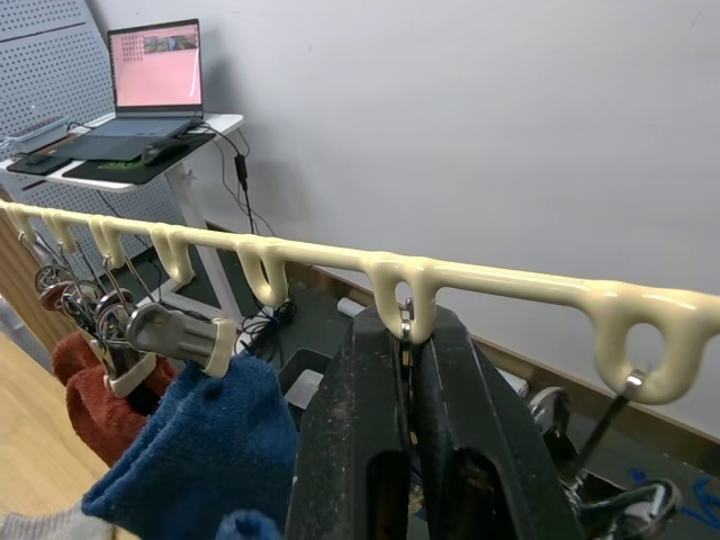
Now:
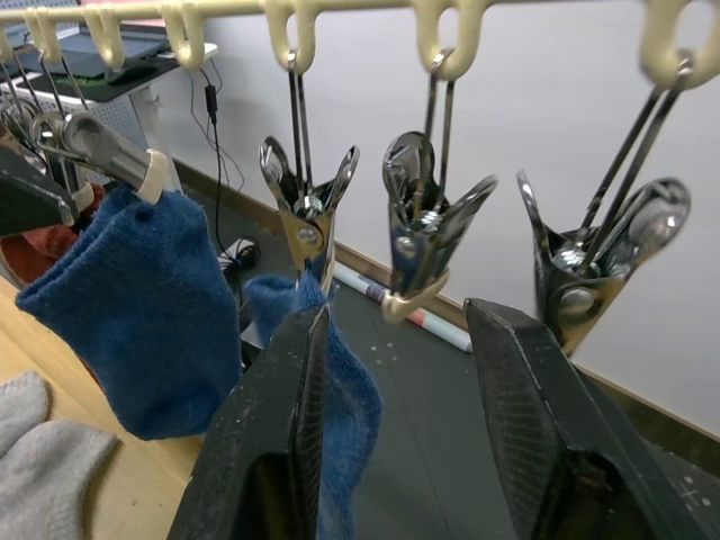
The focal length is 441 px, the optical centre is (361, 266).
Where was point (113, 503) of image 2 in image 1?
out of view
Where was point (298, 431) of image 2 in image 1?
on the gripper
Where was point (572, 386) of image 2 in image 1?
on the gripper
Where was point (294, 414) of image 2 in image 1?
on the gripper
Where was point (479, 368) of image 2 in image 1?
on the gripper
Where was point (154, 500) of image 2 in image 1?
out of view
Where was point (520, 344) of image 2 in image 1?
on the gripper
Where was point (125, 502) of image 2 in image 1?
out of view
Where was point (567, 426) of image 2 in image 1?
on the gripper
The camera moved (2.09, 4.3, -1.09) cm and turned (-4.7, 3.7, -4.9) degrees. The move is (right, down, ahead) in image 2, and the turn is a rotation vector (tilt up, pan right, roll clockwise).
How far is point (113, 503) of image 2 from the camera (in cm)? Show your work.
Match in image 1: out of view, so can't triangulate
Depth ≈ 26.8 cm
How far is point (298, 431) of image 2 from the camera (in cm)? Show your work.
Match in image 1: it moves with the camera, so can't triangulate
Depth ≈ 6.2 cm
